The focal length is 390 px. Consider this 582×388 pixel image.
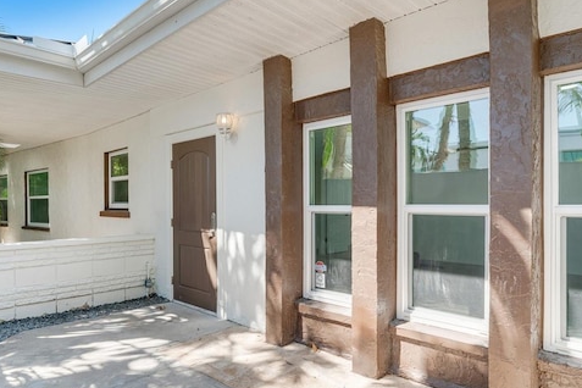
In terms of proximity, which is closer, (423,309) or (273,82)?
(423,309)

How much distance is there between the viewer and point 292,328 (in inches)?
141

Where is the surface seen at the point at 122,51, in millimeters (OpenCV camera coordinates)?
(-1582, -1332, 3545)

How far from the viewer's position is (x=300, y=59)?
3553 mm

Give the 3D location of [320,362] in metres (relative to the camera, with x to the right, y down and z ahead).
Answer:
(0.23, 1.35, 3.17)

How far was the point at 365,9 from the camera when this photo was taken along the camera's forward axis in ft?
9.09

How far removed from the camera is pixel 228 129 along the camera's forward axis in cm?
413

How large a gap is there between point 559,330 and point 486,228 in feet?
2.30

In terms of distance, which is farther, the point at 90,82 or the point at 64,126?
the point at 64,126

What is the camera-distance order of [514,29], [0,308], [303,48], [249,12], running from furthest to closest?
[0,308], [303,48], [249,12], [514,29]

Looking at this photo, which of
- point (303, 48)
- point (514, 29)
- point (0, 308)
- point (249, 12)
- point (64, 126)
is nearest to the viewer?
point (514, 29)

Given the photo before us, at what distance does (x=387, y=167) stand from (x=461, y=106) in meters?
0.66

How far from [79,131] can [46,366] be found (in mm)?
4862

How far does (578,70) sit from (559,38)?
21 centimetres

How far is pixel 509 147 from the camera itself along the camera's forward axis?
2.35 metres

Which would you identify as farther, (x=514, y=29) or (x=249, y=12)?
(x=249, y=12)

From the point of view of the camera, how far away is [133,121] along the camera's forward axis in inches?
229

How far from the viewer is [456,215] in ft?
9.41

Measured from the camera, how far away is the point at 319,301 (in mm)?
3556

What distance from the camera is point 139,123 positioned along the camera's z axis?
569 centimetres

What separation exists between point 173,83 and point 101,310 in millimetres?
2868

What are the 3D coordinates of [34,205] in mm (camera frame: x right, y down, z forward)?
(-6052, 272, 8853)

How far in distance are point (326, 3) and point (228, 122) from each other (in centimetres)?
178
